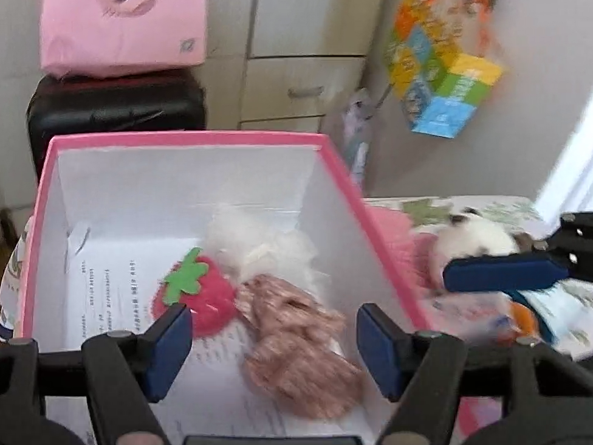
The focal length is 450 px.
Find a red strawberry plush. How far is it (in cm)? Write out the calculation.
Position in the image: (195, 282)
Edges: (168, 274), (222, 328)
Apparent size = sqrt((222 - 168)**2 + (328 - 274)**2) = 76 px
Physical size ~ 5.4 cm
Distance from the camera = focal length * physical size / apparent size = 450 * 5.4 / 76 = 32.0 cm
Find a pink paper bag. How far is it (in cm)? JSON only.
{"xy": [124, 5], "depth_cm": 74.1}
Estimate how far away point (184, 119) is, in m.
0.843
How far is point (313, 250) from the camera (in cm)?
36.1
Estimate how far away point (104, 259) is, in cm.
34.7
